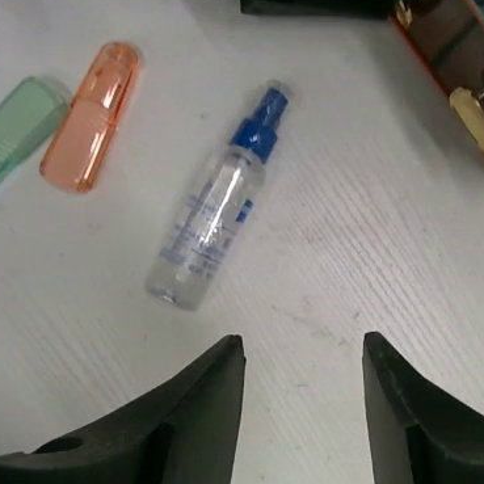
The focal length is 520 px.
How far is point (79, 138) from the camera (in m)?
0.274
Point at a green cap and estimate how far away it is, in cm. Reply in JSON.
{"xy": [3, 142], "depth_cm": 26.9}
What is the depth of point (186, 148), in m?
0.293
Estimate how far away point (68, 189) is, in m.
0.275
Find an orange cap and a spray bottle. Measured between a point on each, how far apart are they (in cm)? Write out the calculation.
Orange cap: at (91, 117), depth ≈ 27.4 cm
Spray bottle: at (215, 230), depth ≈ 26.8 cm
Offset in the image plane ≈ 9.1 cm
Depth offset = 27.4 - 26.8 = 0.6 cm
Total distance = √(offset in the image plane² + depth offset²) = √(9.1² + 0.6²) = 9.1 cm
